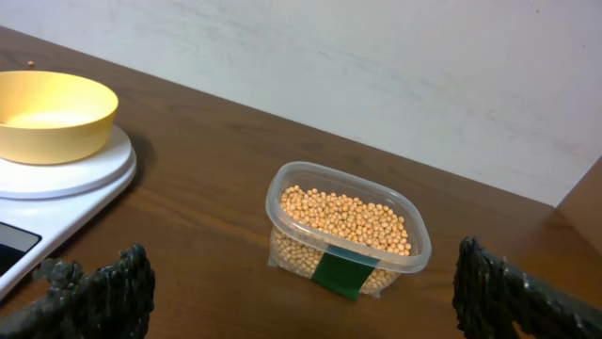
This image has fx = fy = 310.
The distance between the lens and the surface at [118, 79] is 0.560 m.
Between the surface at [330, 189] and the surface at [99, 243], the one more in the foreground is the surface at [99, 243].
Seen from the camera, the surface at [403, 173] lies at a depth of 0.547 m.
In this image, the depth of the surface at [479, 61] is roughly 0.533 m.
The z-distance from the camera to the surface at [353, 28] is 0.528 m.
The surface at [189, 130] and the surface at [118, 79] are 0.211 m apart.
